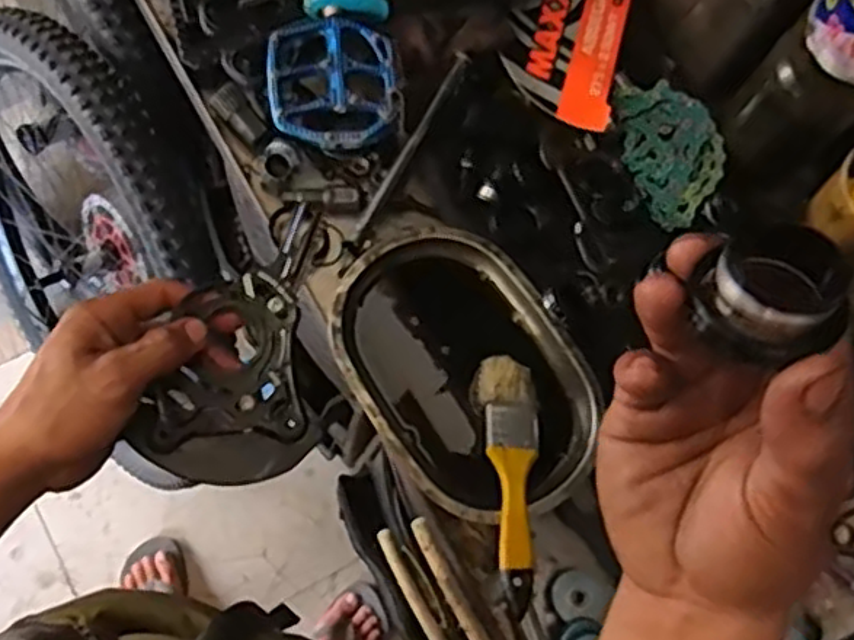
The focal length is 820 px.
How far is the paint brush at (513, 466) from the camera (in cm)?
56.7
